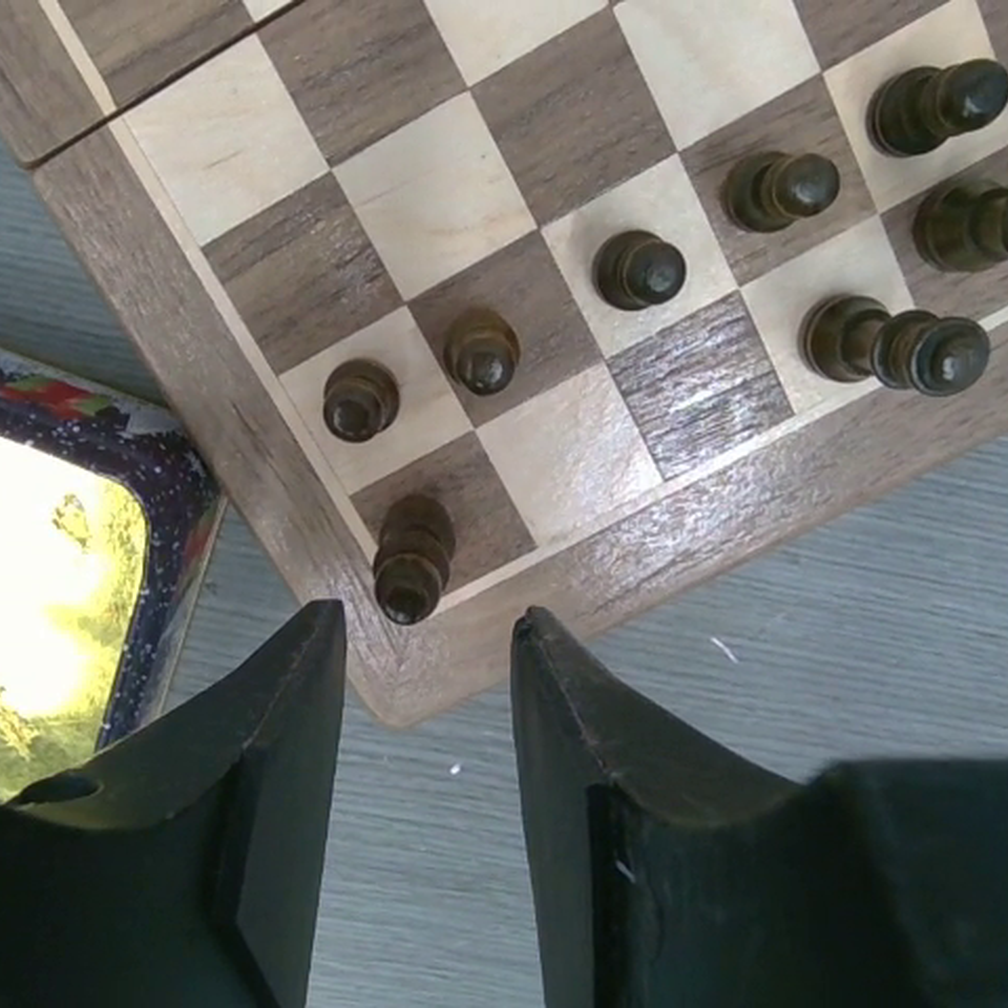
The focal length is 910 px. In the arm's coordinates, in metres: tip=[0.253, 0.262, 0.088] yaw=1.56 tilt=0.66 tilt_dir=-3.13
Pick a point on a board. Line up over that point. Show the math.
Board: pixel (381, 177)
Spot straight below the gripper: (424, 604)
Error right in the picture ≈ -0.009 m
Error up in the picture ≈ 0.076 m
Picture right, in the arm's axes = (cos(yaw), sin(yaw)) = (cos(1.56), sin(1.56)) = (0.011, 1.000)
Picture up, in the arm's axes = (-sin(yaw), cos(yaw)) = (-1.000, 0.011)
Move = error right × picture right + error up × picture up = -0.009 × (0.011, 1.000) + 0.076 × (-1.000, 0.011) = (-0.076, -0.008) m
Target = tip + move = (0.253, 0.262) + (-0.076, -0.008) = (0.177, 0.254) m
Length of the move = √((-0.076)² + (-0.008)²) = 0.076 m
Lined up already (within 0.02 m)? 0.076 ≥ 0.02, so no
